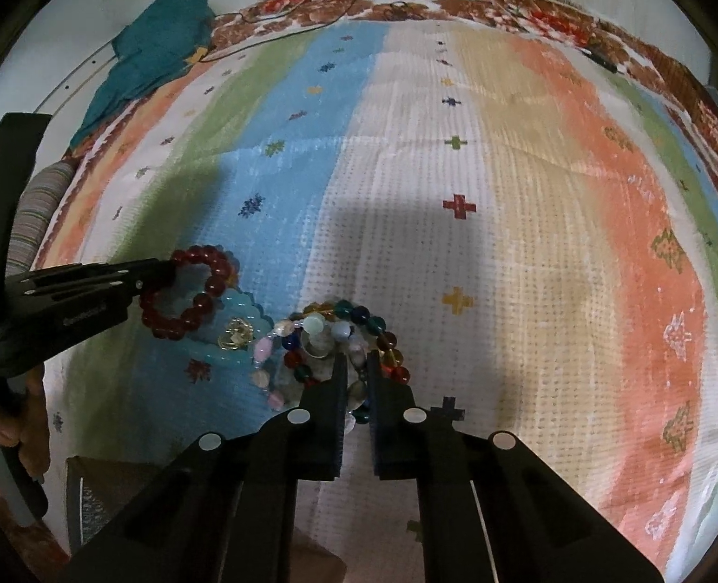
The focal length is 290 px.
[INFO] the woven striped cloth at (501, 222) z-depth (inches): 5.9
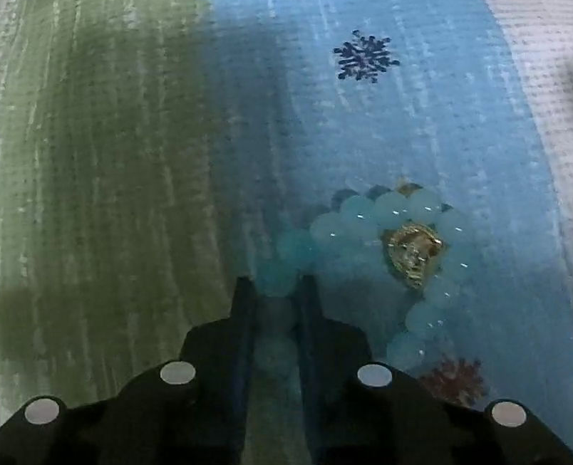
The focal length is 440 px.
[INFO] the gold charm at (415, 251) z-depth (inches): 5.2
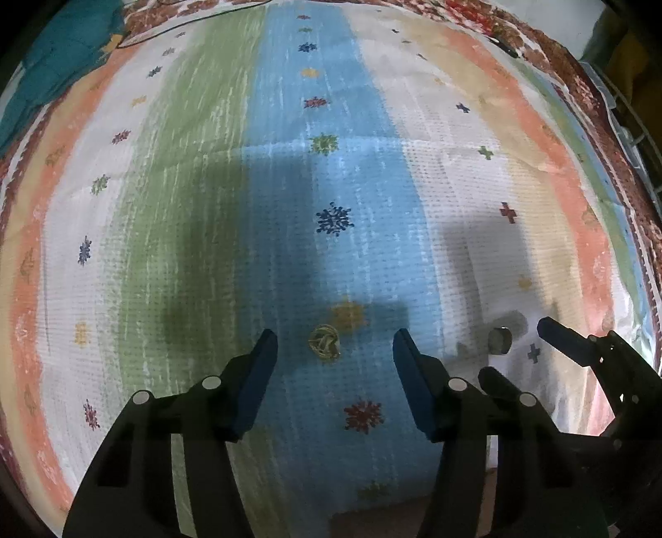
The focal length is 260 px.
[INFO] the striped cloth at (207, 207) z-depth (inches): 5.7
